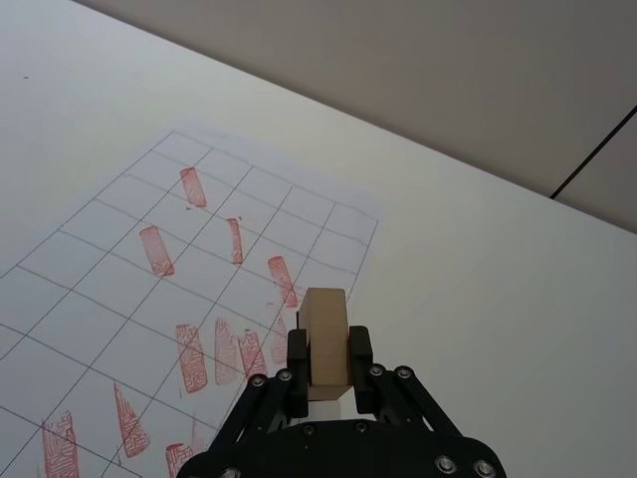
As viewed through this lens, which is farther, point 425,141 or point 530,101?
point 425,141

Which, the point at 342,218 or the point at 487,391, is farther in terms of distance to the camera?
the point at 342,218

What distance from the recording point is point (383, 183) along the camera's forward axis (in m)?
0.330

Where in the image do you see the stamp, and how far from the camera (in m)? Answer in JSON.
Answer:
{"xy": [323, 323], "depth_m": 0.165}

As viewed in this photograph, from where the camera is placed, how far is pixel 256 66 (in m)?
0.396

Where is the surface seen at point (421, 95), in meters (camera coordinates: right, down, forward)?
(0.099, -0.133, 0.358)

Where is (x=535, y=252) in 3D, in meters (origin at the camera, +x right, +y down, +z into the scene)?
(0.182, 0.011, 0.319)

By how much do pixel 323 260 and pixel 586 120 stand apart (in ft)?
0.824

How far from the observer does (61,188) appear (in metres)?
0.269

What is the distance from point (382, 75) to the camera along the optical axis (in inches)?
14.11

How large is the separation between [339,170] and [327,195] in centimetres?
3.2

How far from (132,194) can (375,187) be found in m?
0.186

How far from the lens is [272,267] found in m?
0.266

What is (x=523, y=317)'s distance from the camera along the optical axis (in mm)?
280

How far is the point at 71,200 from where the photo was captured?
0.265 m

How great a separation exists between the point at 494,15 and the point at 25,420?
39.7 cm

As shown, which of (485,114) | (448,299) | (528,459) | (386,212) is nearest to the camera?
(528,459)

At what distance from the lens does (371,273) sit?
277 millimetres
